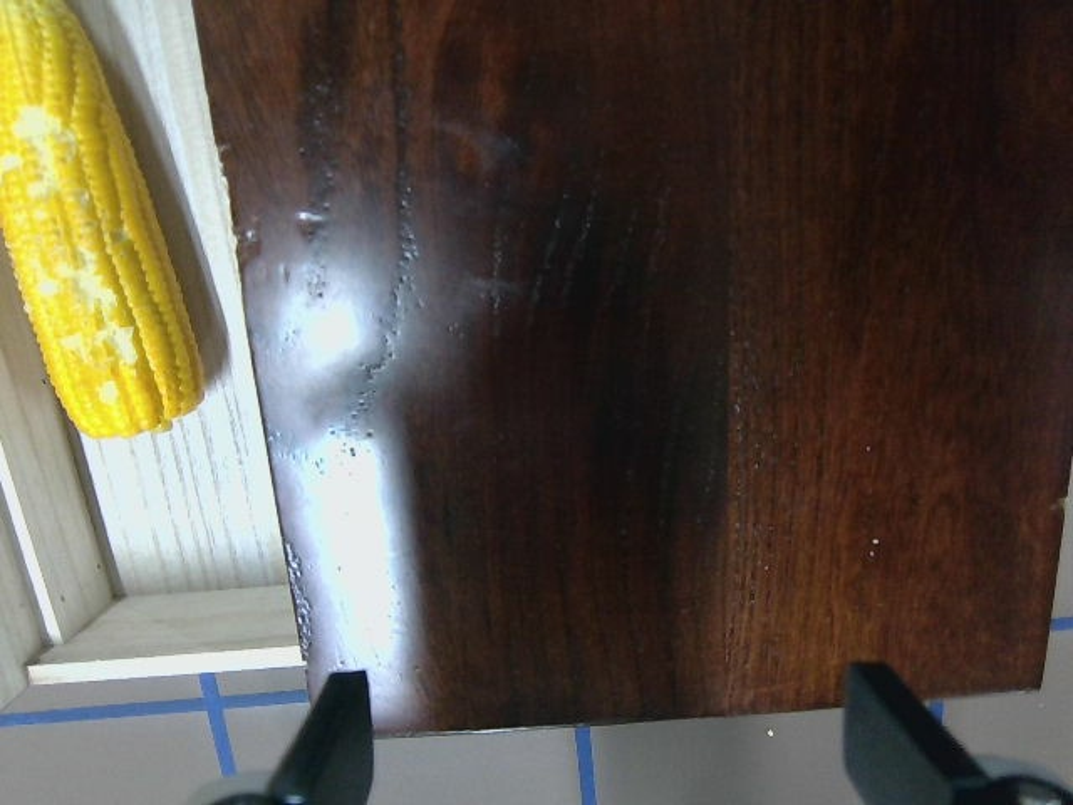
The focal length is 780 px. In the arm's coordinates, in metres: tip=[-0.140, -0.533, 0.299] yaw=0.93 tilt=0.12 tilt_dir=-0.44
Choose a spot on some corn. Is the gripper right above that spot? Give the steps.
Corn: at (94, 275)
Spot straight below the gripper: (573, 515)
Error right in the picture ~ -0.173 m
Error up in the picture ~ 0.077 m
Picture right, in the arm's axes = (cos(yaw), sin(yaw)) = (cos(0.93), sin(0.93)) = (0.598, 0.802)
Picture up, in the arm's axes = (-sin(yaw), cos(yaw)) = (-0.802, 0.598)
Move = error right * picture right + error up * picture up = -0.173 * (0.598, 0.802) + 0.077 * (-0.802, 0.598) = (-0.165, -0.093) m
New position = tip + move = (-0.140, -0.533) + (-0.165, -0.093) = (-0.305, -0.626) m
Length of the move = sqrt((-0.165)**2 + (-0.093)**2) = 0.189 m
Lined up (within 0.02 m)? 0.189 >= 0.02, so no
